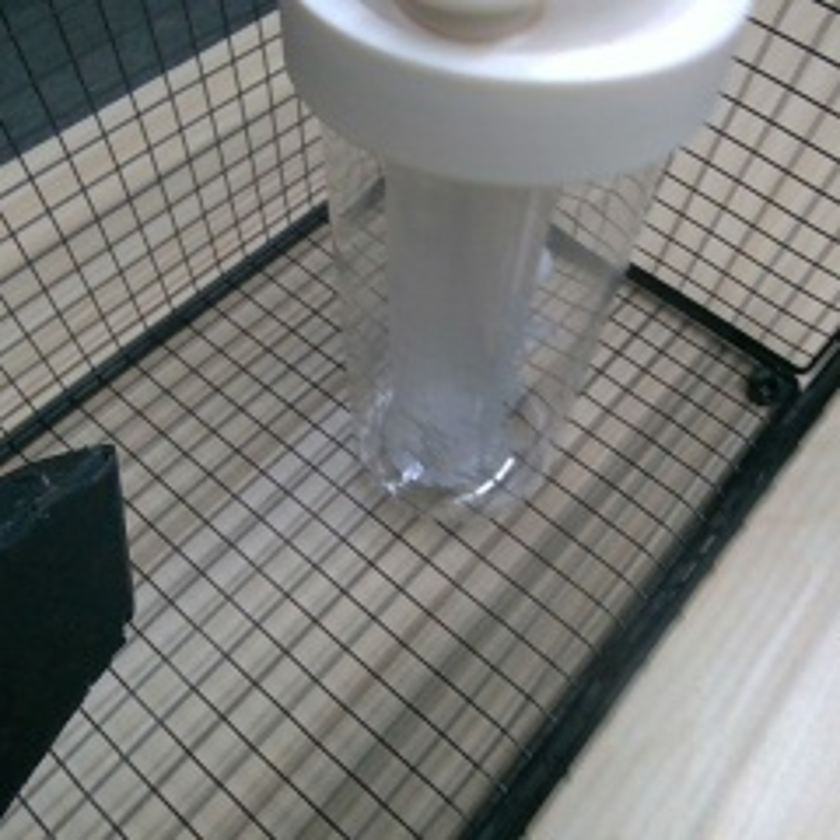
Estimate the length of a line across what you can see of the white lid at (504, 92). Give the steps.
Physical size ≈ 7.0 cm
Edge pixels: (299, 92), (715, 92)
Size in pixels = 715 - 299 = 416 px
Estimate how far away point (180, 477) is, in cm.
27.6
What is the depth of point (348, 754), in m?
0.232
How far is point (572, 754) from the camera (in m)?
0.215
